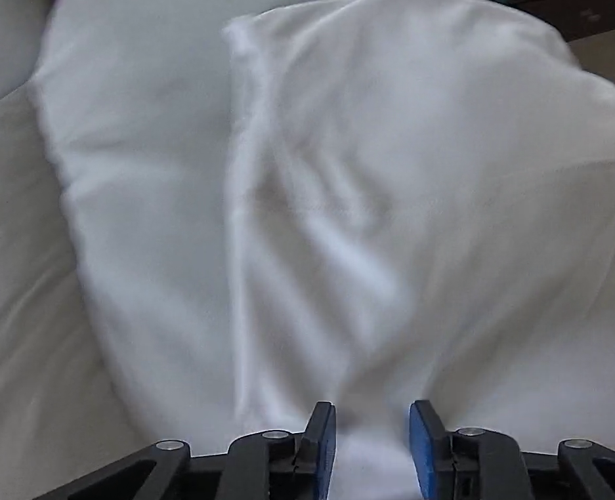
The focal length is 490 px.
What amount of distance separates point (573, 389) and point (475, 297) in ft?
0.157

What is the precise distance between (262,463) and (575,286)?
0.411ft

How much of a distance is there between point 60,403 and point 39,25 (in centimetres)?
40.8

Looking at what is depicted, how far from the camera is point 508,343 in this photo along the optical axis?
0.152m

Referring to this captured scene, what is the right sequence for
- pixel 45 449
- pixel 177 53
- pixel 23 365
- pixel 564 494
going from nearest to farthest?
pixel 564 494
pixel 45 449
pixel 23 365
pixel 177 53

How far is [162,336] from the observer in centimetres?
22.0

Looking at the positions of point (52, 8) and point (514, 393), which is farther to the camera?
point (52, 8)

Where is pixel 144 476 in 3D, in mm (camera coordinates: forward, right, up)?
(84, -33, -43)

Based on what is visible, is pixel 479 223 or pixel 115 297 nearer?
pixel 479 223

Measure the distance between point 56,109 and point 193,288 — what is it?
23.2 centimetres

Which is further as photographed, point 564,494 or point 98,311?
point 98,311

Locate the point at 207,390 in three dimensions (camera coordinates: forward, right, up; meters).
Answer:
(0.202, -0.045, -0.060)

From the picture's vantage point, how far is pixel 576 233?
6.09 inches

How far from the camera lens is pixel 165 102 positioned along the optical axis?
27.3 cm

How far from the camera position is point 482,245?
0.159 meters

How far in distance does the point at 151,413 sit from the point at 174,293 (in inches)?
2.24

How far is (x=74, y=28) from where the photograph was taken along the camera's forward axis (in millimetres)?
360

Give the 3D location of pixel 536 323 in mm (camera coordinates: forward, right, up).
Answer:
(152, 78, -24)

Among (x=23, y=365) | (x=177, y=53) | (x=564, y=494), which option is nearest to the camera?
(x=564, y=494)

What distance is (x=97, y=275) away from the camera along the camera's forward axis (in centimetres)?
25.3

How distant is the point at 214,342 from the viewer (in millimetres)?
207

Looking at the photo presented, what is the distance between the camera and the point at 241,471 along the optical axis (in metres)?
0.083

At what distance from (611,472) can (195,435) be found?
170mm
